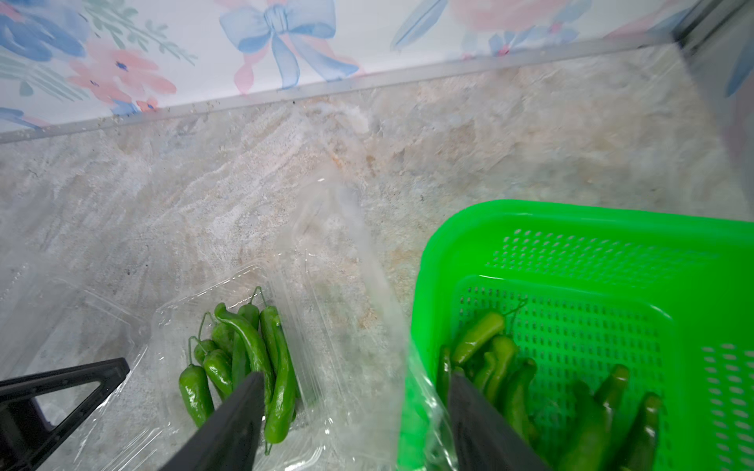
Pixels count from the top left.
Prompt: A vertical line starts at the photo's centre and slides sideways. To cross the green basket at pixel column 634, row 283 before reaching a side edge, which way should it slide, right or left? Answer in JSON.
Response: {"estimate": "right"}

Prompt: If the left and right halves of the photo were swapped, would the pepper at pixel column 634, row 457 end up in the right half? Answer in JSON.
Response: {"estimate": "no"}

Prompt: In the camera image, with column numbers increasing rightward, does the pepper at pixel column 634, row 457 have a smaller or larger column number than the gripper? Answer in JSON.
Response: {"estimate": "larger"}

